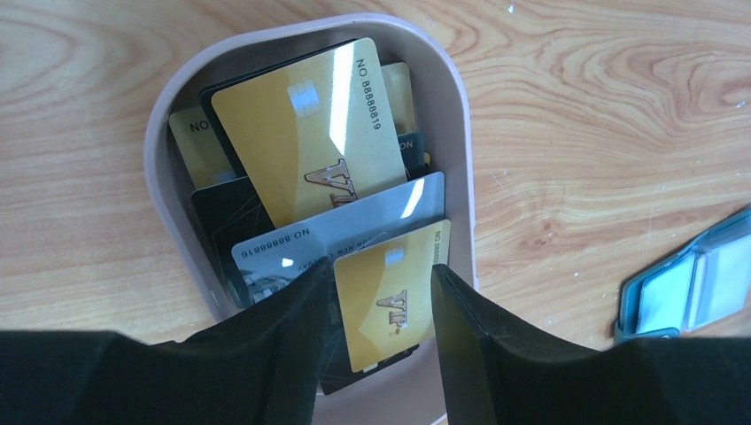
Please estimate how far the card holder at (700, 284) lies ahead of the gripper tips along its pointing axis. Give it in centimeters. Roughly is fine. Approx. 9 centimeters.
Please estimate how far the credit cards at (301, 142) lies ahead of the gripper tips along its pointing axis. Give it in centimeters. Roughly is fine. Approx. 2 centimeters.
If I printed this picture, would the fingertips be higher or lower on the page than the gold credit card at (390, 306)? Higher.
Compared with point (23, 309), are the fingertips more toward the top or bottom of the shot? Top.
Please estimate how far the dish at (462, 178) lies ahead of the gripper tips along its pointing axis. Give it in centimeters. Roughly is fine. Approx. 2 centimeters.
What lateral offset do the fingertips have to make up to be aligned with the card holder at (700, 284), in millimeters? Right: 272 millimeters.
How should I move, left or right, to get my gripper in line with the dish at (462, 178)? Right.
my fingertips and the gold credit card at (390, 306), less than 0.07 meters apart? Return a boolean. True
